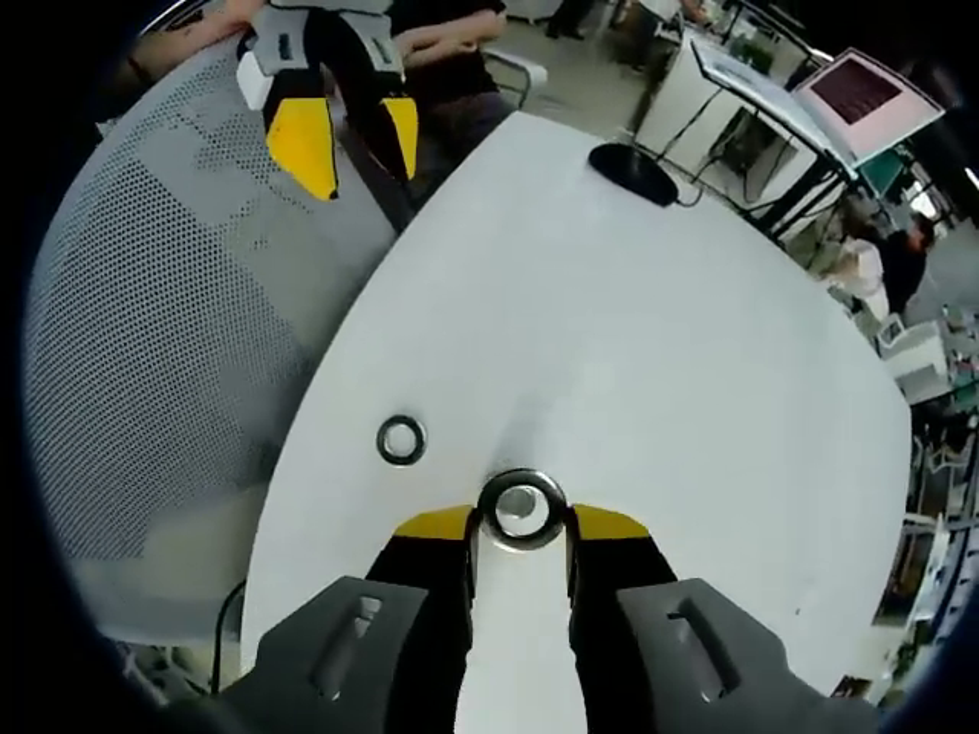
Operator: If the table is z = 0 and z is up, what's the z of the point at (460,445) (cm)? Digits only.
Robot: 0.0
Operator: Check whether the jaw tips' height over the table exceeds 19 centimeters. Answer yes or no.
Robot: no
